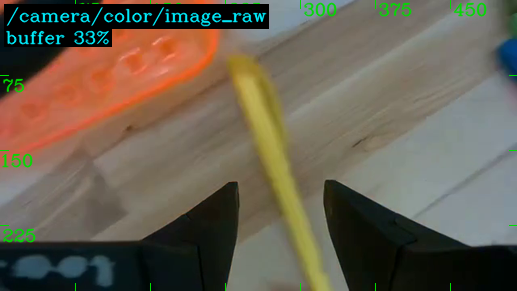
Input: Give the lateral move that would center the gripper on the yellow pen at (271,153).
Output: left 0.2 in
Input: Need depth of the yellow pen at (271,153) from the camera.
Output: approx. 5.2 in
